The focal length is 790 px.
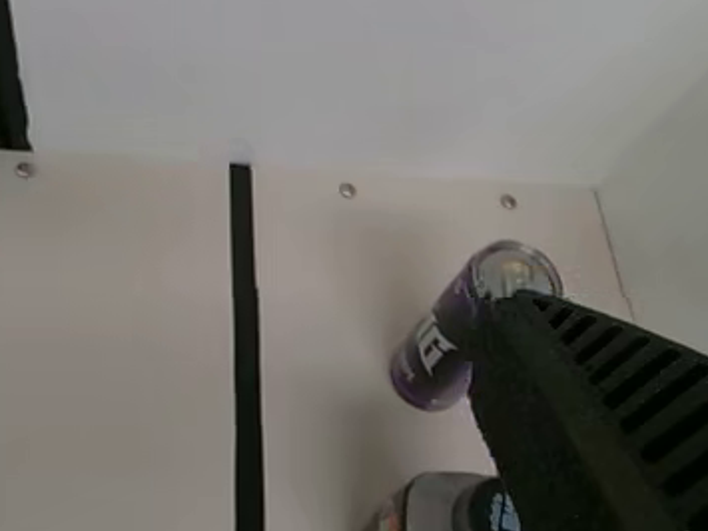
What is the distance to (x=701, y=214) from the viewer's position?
0.593 meters

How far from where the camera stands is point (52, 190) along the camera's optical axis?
578mm

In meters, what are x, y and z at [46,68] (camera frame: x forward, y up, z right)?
(0.515, 0.135, -0.210)

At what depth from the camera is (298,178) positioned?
2.105 ft

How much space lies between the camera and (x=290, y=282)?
0.593 meters

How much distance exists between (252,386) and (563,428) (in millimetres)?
472

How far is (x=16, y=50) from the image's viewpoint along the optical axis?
1.629 feet

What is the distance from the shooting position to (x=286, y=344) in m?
0.568

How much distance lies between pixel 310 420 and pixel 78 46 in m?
0.297

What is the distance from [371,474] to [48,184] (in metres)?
0.321

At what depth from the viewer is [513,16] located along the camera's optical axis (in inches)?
20.77

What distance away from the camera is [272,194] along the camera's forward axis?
24.71 inches

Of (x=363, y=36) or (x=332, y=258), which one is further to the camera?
(x=332, y=258)

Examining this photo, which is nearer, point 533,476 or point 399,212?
point 533,476

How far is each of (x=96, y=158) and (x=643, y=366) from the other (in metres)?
0.566

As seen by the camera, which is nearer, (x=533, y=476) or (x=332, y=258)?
(x=533, y=476)

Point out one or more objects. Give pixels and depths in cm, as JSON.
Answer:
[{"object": "can", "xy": [431, 360], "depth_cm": 51.4}]

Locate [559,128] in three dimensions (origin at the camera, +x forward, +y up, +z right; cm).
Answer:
(63.9, 10.8, 16.0)
